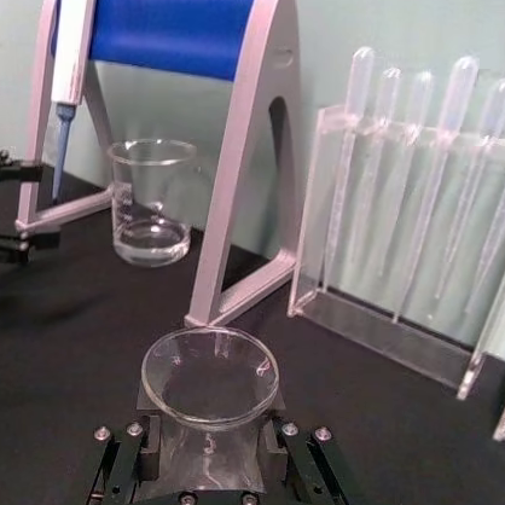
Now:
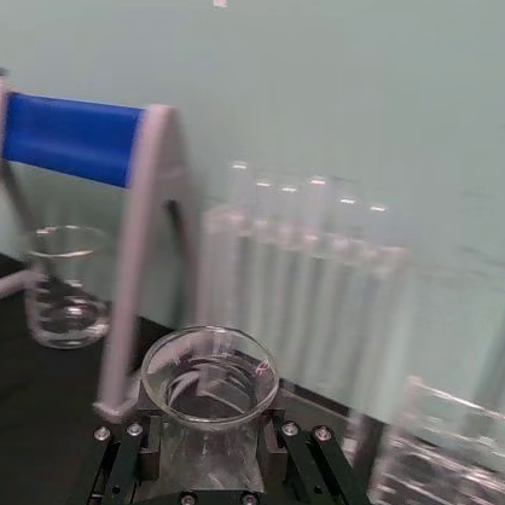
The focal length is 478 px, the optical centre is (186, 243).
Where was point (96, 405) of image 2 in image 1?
[188, 318]
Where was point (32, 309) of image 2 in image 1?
[114, 224]
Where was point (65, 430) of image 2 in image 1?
[154, 339]
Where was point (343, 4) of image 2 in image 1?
out of view
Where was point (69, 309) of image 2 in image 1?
[151, 228]
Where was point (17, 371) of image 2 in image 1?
[101, 282]
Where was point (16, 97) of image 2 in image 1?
out of view
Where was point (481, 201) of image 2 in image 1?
out of view
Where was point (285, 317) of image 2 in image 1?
[394, 237]
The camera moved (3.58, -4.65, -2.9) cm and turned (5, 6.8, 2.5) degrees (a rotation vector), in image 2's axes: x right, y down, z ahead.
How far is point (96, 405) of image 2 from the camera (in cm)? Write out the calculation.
In image 1: (188, 318)
Lens distortion: small
With the camera's turn undone = (188, 318) rotated by (-5, -6.8, -2.5) degrees = (135, 363)
Shift in y = 363 - 405 = -42 px
Pixels from centre = 363 - 243 = 120 px
Depth = (focal length * move down - pixels from centre * move ahead) / shift = (478 * (-4.65) - 120 * (-2.9)) / (-42) = (-2222.7 - (-348)) / (-42) = -1874.7 / (-42) = 44.6 cm
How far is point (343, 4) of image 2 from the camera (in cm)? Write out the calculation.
In image 1: out of view, so can't triangulate
Depth ~ 36.0 cm
